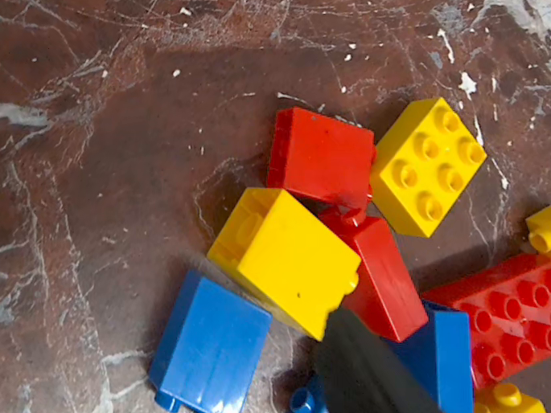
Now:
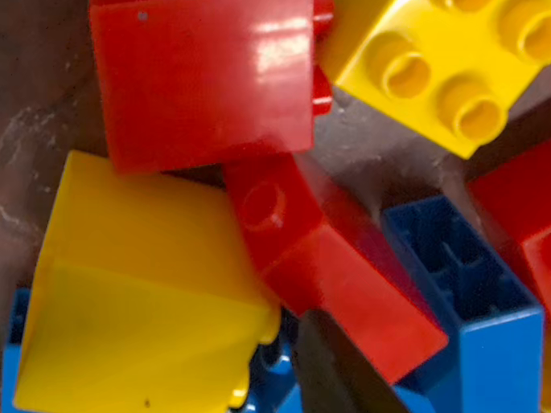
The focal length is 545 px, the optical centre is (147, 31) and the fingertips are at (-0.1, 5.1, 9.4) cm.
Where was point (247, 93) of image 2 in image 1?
[345, 170]
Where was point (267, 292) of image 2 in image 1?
[353, 254]
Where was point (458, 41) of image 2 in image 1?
[426, 173]
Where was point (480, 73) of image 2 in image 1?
[433, 194]
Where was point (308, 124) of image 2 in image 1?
[365, 197]
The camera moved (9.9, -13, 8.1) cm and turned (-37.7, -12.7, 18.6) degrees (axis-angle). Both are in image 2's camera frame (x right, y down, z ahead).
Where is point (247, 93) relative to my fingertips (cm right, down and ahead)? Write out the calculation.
Match in image 1: (345, 170)
Lens distortion: small
Corrected for the turn = (345, 170) rotated by (37.7, 12.7, -18.6) degrees = (505, -323)
Disparity in y = -323 - 93 = -416 px
Pixels from centre = -323 - 31 = -354 px
Depth = (focal length * move down - pixels from centre * move ahead) / disparity = (545 * (-13) - (-354) * 8.1) / (-416) = (-7085 - (-2867.4)) / (-416) = -4217.6 / (-416) = 10.1 cm
Right of the camera = (x - centre x) * depth / focal length = (247 - 147) * 10.1 / 545 = 1.9 cm
Down from the camera = (y - centre y) * depth / focal length = (93 - 31) * 10.1 / 545 = 1.1 cm
From the fingertips = (right, down, depth) - fingertips = (1.9, 1.1, 10.1) - (-0.1, 5.1, 9.4) = (2.0, -4.0, 0.7) cm
Between the fingers? no
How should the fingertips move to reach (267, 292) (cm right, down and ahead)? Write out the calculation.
Match in image 1: (353, 254)
Lens distortion: small
Corrected for the turn = (353, 254) rotated by (37.7, 12.7, -18.6) degrees = (515, -221)
Disparity in y = -221 - 292 = -513 px
Pixels from centre = -221 - 31 = -252 px
Depth = (focal length * move down - pixels from centre * move ahead) / disparity = (545 * (-13) - (-252) * 8.1) / (-513) = (-7085 - (-2041.2)) / (-513) = -5043.8 / (-513) = 9.8 cm
Right of the camera: about 2.2 cm
Down from the camera: about 4.4 cm
From the fingertips = (right, down, depth) - fingertips = (2.2, 4.4, 9.8) - (-0.1, 5.1, 9.4) = (2.3, -0.7, 0.4) cm
Between the fingers? maybe
